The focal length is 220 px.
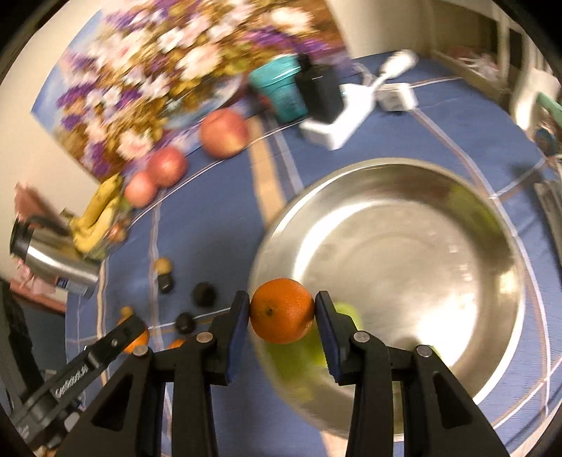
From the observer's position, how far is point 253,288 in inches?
6.86

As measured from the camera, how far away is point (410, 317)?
145mm

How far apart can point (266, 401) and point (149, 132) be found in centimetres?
45.3

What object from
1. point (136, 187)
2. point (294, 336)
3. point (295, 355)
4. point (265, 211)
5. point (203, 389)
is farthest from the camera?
point (136, 187)

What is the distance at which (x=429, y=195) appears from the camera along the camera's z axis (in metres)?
0.161

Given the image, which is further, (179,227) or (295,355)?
(179,227)

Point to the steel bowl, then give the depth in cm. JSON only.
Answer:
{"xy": [421, 246], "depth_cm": 16.1}

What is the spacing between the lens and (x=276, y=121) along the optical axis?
30.4cm

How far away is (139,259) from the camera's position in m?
0.312

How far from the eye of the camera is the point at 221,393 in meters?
0.177

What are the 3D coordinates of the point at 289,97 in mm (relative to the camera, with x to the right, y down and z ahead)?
(13, -200, 253)

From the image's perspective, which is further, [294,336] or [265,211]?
[265,211]

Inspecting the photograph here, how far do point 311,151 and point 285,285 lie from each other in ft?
0.628

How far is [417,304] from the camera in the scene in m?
0.146

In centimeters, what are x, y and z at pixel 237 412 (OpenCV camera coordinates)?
(-4.3, 17.1, 16.3)

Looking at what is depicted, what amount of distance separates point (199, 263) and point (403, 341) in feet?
0.763

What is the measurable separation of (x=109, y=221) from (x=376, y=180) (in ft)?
1.481

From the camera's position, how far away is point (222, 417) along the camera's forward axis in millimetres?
165
